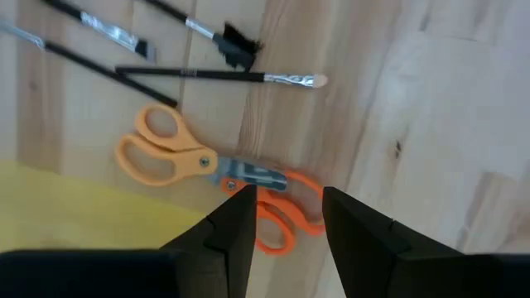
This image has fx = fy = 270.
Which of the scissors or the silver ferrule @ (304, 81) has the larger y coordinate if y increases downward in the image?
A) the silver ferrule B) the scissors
B)
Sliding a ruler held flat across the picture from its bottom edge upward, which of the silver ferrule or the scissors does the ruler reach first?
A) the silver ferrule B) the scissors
B)
